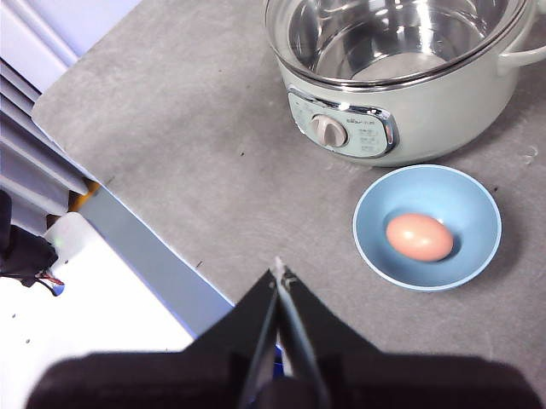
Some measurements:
Operator: check: width of the egg at x=419, y=236 < 0.09 meters? Reply YES or NO.
Robot: YES
Operator: Depth estimate for the egg at x=419, y=236, please. (Unit: m)
Robot: Estimated at 0.349 meters.
